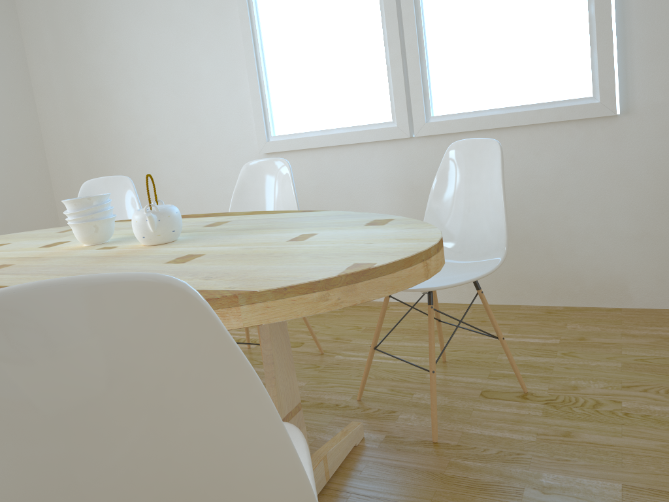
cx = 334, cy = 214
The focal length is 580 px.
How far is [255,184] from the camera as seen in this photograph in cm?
266

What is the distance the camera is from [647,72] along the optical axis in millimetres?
2489

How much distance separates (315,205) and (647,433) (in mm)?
2045

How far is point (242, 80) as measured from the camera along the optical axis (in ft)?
11.1

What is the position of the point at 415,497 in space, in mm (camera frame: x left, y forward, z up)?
(-218, 1562, -763)

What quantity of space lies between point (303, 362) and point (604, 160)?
1.64 meters

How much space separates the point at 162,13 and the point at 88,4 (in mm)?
625

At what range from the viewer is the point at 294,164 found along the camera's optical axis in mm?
3339

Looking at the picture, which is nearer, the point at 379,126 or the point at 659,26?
the point at 659,26

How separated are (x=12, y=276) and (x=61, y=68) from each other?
2932 millimetres

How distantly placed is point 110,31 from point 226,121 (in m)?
1.05

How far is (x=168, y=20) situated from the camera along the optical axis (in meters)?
3.53

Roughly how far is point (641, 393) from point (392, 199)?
1541 millimetres

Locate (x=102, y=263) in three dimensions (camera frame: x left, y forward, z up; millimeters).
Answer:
(620, 1543, -131)

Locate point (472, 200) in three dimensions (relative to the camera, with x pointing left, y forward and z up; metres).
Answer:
(-0.50, 2.11, 0.05)

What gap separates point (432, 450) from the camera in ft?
5.79

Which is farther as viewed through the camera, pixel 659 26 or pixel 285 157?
pixel 285 157

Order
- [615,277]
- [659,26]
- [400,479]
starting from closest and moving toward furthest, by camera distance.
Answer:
[400,479], [659,26], [615,277]

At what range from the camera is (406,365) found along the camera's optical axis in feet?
7.84

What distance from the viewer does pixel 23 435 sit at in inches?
24.0

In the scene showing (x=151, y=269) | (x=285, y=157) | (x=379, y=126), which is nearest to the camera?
(x=151, y=269)

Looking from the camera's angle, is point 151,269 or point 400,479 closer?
point 151,269

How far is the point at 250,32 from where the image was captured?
325 centimetres
